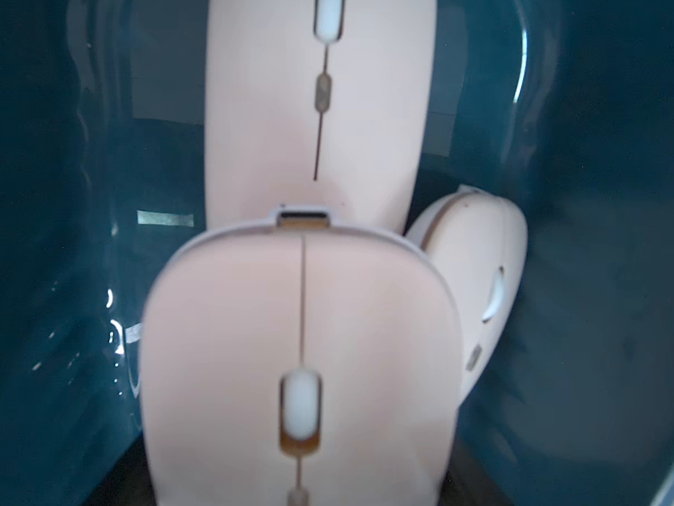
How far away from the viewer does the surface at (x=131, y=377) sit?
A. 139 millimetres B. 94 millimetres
A

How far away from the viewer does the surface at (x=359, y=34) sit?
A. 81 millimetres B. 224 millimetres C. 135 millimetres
A

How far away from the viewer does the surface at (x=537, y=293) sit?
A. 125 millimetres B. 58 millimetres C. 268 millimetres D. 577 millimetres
A

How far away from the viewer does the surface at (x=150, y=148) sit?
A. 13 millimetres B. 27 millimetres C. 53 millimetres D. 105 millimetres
D

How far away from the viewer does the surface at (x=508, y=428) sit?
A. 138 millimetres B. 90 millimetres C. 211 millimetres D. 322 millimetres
A

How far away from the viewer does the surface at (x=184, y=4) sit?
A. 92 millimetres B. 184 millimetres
A

